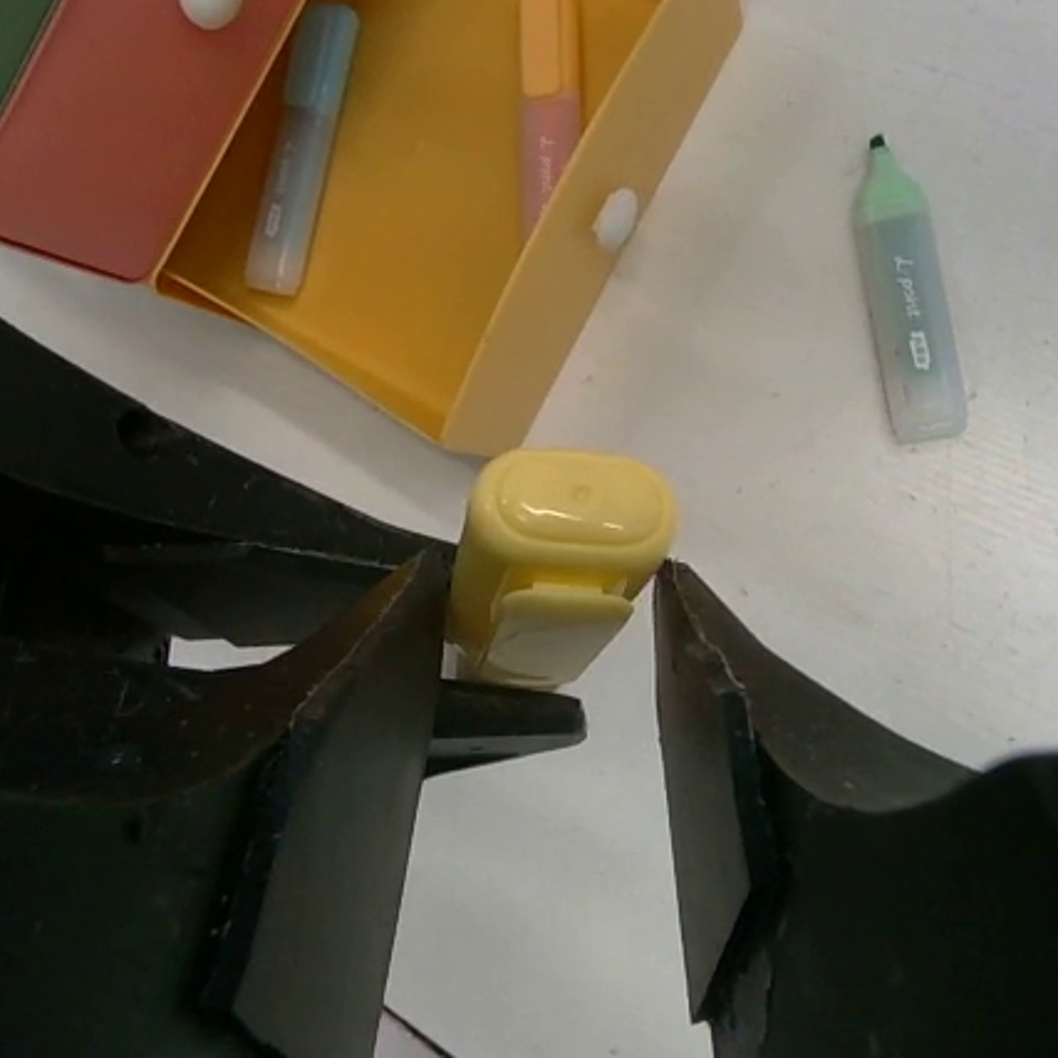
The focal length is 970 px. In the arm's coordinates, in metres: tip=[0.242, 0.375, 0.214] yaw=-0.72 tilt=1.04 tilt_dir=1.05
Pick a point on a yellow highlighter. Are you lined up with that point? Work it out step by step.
Yellow highlighter: at (571, 531)
Going straight down, the gripper lands at: (757, 594)
Offset right in the image ≈ 0.019 m, ignoring height (the point only appears left of the landing spot because of the viewpoint)
Offset up in the image ≈ 0.005 m
Image right, in the arm's axes = (cos(yaw), sin(yaw)) = (cos(-0.72), sin(-0.72)) = (0.752, -0.659)
Image up, in the arm's axes = (-sin(yaw), cos(yaw)) = (0.659, 0.752)
Move = offset right × image right + offset up × image up = 0.019 × (0.752, -0.659) + 0.005 × (0.659, 0.752) = (0.018, -0.009) m
Target = tip + move = (0.242, 0.375) + (0.018, -0.009) = (0.260, 0.366) m
Length of the move = √(0.018² + (-0.009)²) = 0.02012 m
Lined up (within 0.02 m)? 0.02012 ≥ 0.02, so no
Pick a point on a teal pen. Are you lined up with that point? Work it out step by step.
Teal pen: at (918, 353)
Going straight down, the gripper lands at: (757, 594)
Offset right in the image ≈ 0.055 m
Offset up in the image ≈ 0.077 m
Image right, in the arm's axes = (cos(yaw), sin(yaw)) = (cos(-0.72), sin(-0.72)) = (0.752, -0.659)
Image up, in the arm's axes = (-sin(yaw), cos(yaw)) = (0.659, 0.752)
Move = offset right × image right + offset up × image up = 0.055 × (0.752, -0.659) + 0.077 × (0.659, 0.752) = (0.092, 0.022) m
Target = tip + move = (0.242, 0.375) + (0.092, 0.022) = (0.334, 0.397) m
Length of the move = √(0.092² + 0.022²) = 0.095 m
Lined up (within 0.02 m)? 0.095 ≥ 0.02, so no
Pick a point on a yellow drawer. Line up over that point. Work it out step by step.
Yellow drawer: at (444, 315)
Going straight down, the gripper lands at: (757, 594)
Offset right in the image ≈ -0.118 m
Offset up in the image ≈ 0.106 m
Image right, in the arm's axes = (cos(yaw), sin(yaw)) = (cos(-0.72), sin(-0.72)) = (0.752, -0.659)
Image up, in the arm's axes = (-sin(yaw), cos(yaw)) = (0.659, 0.752)
Move = offset right × image right + offset up × image up = -0.118 × (0.752, -0.659) + 0.106 × (0.659, 0.752) = (-0.019, 0.157) m
Target = tip + move = (0.242, 0.375) + (-0.019, 0.157) = (0.223, 0.532) m
Length of the move = √((-0.019)² + 0.157²) = 0.158 m
Lined up to begin with (within 0.02 m)? 0.158 ≥ 0.02, so no
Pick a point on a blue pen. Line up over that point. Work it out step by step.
Blue pen: at (328, 30)
Going straight down, the gripper lands at: (757, 594)
Offset right in the image ≈ -0.159 m
Offset up in the image ≈ 0.218 m
Image right, in the arm's axes = (cos(yaw), sin(yaw)) = (cos(-0.72), sin(-0.72)) = (0.752, -0.659)
Image up, in the arm's axes = (-sin(yaw), cos(yaw)) = (0.659, 0.752)
Move = offset right × image right + offset up × image up = -0.159 × (0.752, -0.659) + 0.218 × (0.659, 0.752) = (0.024, 0.269) m
Target = tip + move = (0.242, 0.375) + (0.024, 0.269) = (0.266, 0.644) m
Length of the move = √(0.024² + 0.269²) = 0.270 m
Lined up to begin with (within 0.02 m)? 0.270 ≥ 0.02, so no
